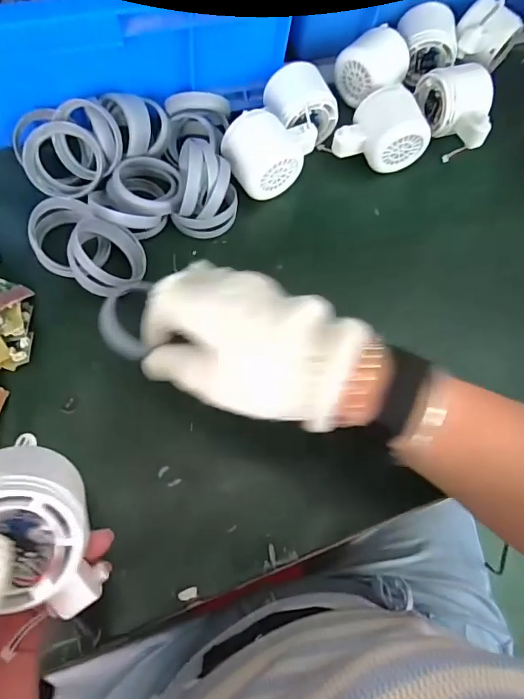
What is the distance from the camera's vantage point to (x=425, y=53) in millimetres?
465

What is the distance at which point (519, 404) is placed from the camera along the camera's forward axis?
10.77 inches

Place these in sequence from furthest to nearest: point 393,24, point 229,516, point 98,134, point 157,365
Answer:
1. point 393,24
2. point 98,134
3. point 229,516
4. point 157,365

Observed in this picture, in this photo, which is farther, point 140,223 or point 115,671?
point 115,671

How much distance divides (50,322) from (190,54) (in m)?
0.25

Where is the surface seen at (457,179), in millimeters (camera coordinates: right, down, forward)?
(194, -169, 459)

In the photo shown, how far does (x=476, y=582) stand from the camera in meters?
0.46

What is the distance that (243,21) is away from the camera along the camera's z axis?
0.39 meters

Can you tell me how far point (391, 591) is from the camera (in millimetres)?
409

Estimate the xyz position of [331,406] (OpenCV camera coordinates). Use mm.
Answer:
(37, 30, 244)

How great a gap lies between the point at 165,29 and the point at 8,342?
0.27 metres

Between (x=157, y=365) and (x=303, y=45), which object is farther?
(x=303, y=45)

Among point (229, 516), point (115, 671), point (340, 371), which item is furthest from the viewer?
point (115, 671)

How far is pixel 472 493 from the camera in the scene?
0.907 feet

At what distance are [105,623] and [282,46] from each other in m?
0.47

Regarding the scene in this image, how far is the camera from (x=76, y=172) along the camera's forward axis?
15.56 inches

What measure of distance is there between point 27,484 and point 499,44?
0.57 m

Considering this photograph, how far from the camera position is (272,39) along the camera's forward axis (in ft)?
1.35

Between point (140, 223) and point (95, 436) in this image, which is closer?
point (95, 436)

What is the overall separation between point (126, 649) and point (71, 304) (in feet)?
1.08

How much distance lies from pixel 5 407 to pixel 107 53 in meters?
0.30

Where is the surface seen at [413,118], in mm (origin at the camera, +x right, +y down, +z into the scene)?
(135, -206, 412)

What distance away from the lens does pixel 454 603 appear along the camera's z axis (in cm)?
43.8
